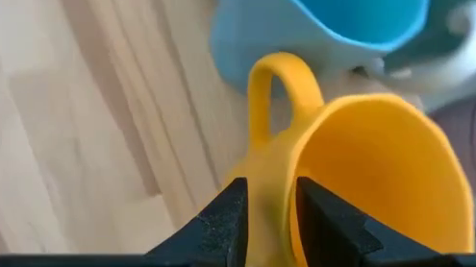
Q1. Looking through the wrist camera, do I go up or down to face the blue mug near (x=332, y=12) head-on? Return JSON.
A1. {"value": "up"}

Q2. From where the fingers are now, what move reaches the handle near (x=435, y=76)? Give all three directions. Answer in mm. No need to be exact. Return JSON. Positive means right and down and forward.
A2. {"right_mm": 89, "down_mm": -28, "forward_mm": 66}

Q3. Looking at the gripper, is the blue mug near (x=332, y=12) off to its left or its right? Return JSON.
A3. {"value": "right"}

